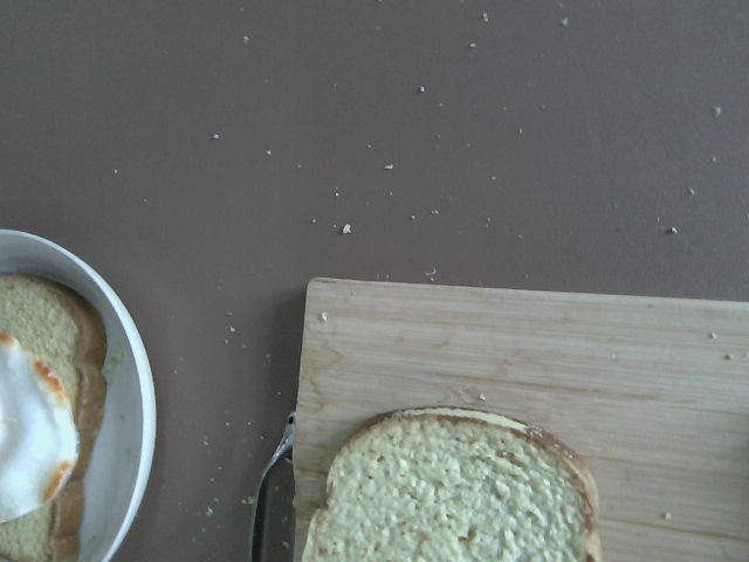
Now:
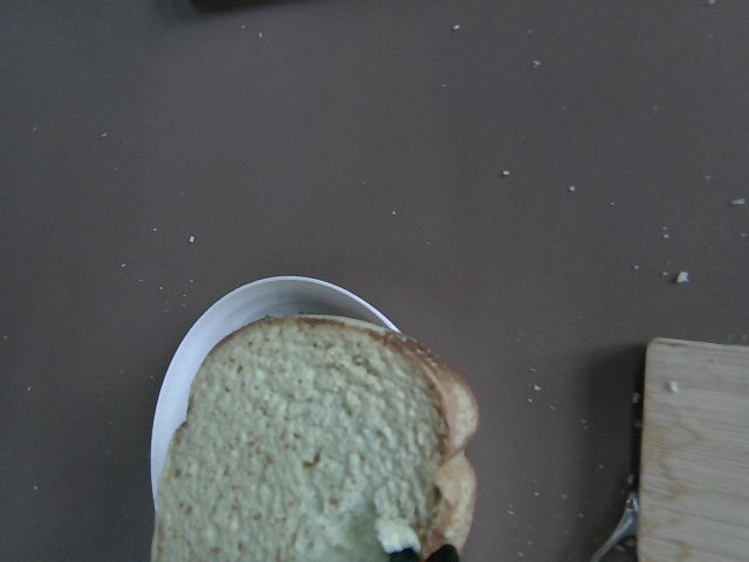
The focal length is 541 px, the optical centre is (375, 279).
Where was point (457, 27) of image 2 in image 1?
out of view
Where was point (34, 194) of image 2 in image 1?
out of view
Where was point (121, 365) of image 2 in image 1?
out of view
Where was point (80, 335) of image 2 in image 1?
out of view
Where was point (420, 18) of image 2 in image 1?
out of view
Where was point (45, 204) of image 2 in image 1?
out of view
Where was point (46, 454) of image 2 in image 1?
out of view
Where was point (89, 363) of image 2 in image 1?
out of view
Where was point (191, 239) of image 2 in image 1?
out of view
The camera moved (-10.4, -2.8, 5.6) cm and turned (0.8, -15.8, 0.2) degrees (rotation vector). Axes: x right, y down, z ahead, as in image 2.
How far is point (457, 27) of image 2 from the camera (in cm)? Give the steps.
Same point in image 1: out of view, so can't triangulate
Estimated depth: about 28.5 cm
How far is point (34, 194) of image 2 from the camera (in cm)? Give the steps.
Same point in image 1: out of view, so can't triangulate
Estimated depth: about 49.1 cm
